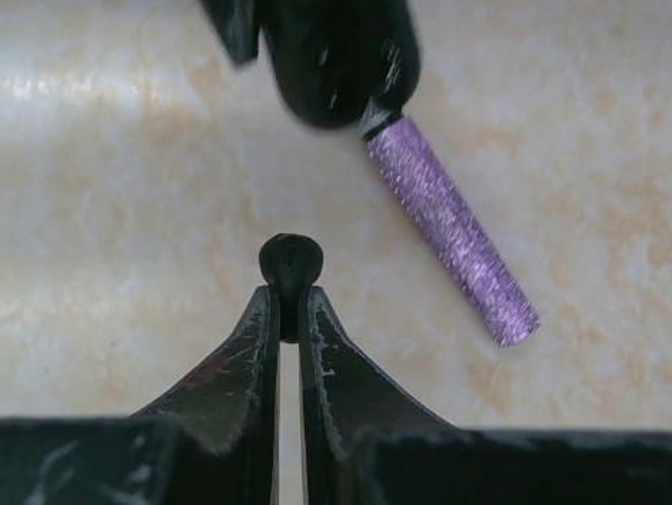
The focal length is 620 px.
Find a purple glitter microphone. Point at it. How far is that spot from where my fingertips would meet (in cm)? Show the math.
Where the fingertips would meet: pixel (294, 300), depth ≈ 14.9 cm
Purple glitter microphone: pixel (451, 229), depth ≈ 44.9 cm
Ahead = object depth − fingertip depth = 44.9 − 14.9 = 30.0 cm
Right of the fingertips ≈ 10.5 cm
Down from the fingertips ≈ -1.0 cm
Distance = √(ahead² + right² + down²) = √(30.0² + 10.5² + (-1.0)²) = 31.8 cm
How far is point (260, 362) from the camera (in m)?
0.096
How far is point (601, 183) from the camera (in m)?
0.526
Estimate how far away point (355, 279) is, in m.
0.465
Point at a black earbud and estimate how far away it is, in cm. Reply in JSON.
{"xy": [290, 256], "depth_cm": 14.4}
